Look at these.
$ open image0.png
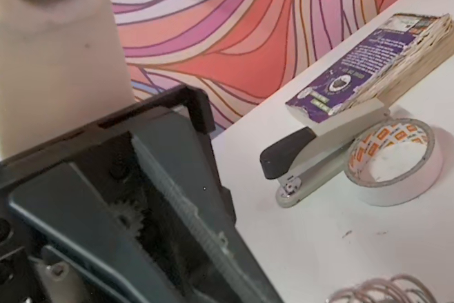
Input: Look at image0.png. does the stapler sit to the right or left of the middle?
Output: Right
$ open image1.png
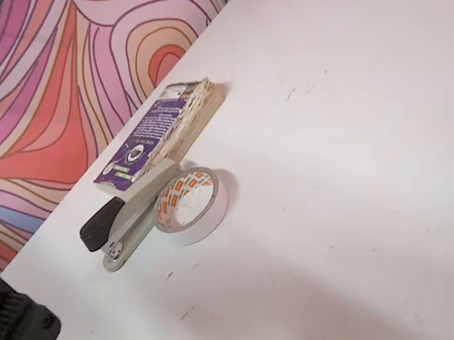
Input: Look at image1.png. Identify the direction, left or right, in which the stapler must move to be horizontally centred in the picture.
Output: Right
